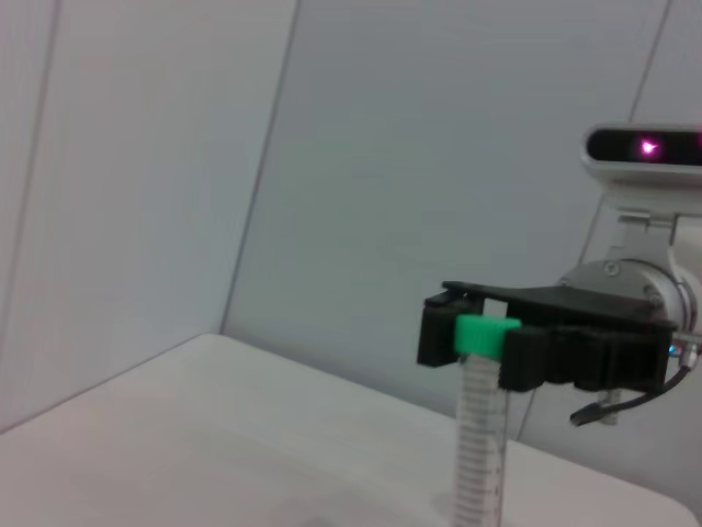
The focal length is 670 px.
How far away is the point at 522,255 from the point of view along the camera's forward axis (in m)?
0.761

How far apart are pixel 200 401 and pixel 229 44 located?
0.344 metres

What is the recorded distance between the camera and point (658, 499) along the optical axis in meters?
0.737

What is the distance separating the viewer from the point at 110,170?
52.5cm

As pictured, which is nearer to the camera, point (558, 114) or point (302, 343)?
point (558, 114)

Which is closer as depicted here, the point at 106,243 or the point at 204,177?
the point at 106,243

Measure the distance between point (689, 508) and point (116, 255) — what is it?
2.235ft

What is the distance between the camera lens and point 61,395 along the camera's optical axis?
564mm

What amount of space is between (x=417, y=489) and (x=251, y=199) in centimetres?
40.0

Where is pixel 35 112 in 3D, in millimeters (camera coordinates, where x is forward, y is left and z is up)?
(429, 195, 98)

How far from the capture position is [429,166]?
30.35 inches

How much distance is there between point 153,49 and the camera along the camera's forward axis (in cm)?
52.7

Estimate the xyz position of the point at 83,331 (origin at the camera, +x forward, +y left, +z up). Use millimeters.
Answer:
(564, 217, -53)

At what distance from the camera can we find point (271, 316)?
84.3 centimetres

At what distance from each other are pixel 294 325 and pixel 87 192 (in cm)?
37.9

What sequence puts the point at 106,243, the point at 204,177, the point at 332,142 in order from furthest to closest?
the point at 332,142 > the point at 204,177 > the point at 106,243

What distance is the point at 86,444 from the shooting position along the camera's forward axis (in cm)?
52.0

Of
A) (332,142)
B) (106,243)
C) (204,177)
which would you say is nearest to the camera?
(106,243)

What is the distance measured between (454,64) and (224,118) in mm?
264

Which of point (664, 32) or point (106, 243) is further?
point (664, 32)

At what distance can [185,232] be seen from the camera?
68.2 cm

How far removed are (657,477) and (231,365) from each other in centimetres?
50.2

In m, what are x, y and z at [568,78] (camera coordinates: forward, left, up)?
(0.724, -0.242, 0.203)
